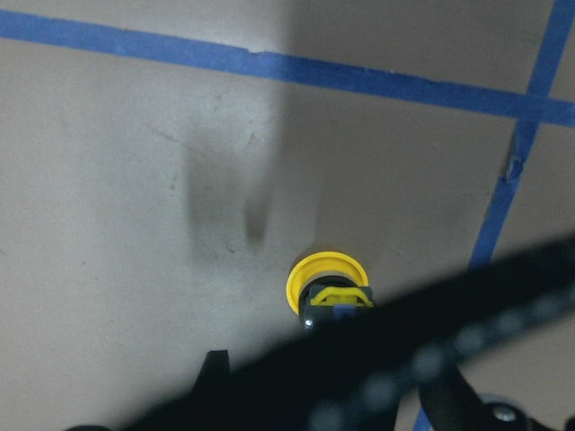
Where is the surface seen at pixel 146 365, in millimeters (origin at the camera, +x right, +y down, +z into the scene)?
(-75, 77, 218)

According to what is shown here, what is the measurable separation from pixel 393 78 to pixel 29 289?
0.632ft

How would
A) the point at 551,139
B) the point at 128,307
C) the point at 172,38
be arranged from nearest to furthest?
1. the point at 172,38
2. the point at 551,139
3. the point at 128,307

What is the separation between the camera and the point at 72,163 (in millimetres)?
178

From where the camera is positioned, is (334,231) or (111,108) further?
(334,231)

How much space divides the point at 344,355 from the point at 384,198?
0.090 meters

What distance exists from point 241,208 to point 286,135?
0.039 metres

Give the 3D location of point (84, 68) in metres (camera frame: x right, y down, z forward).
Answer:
(-0.081, -0.059, 0.164)

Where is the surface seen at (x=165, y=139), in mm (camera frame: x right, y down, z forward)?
(-52, -33, 176)

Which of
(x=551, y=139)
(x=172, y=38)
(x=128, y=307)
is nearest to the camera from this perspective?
(x=172, y=38)

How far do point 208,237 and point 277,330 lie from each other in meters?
0.061

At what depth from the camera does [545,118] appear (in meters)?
0.179

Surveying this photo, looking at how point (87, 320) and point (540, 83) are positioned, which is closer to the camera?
point (540, 83)

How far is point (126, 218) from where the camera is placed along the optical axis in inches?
7.40

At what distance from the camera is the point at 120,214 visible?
0.187m

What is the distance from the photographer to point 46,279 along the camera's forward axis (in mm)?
197

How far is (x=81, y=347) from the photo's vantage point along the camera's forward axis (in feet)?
0.696

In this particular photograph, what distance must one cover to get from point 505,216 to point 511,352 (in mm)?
81

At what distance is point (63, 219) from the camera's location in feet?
0.613

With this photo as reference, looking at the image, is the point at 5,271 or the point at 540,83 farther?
the point at 5,271

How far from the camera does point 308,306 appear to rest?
0.156m

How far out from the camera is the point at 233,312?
208mm
